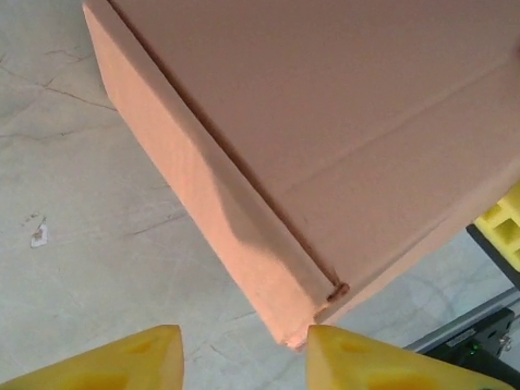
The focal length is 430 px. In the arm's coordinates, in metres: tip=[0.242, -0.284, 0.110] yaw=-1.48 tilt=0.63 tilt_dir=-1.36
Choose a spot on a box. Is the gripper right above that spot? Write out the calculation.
Box: at (326, 86)
Spot straight below the gripper: (101, 207)
Gap right in the image ≈ 0.040 m
Gap up in the image ≈ 0.051 m
Image right, in the arm's axes = (cos(yaw), sin(yaw)) = (cos(-1.48), sin(-1.48)) = (0.091, -0.996)
Image up, in the arm's axes = (-sin(yaw), cos(yaw)) = (0.996, 0.091)
Move = gap right × image right + gap up × image up = 0.040 × (0.091, -0.996) + 0.051 × (0.996, 0.091) = (0.054, -0.035) m
New position = tip + move = (0.242, -0.284) + (0.054, -0.035) = (0.296, -0.319) m
Distance to move = √(0.054² + (-0.035)²) = 0.064 m
Lined up (within 0.02 m)? 0.064 ≥ 0.02, so no
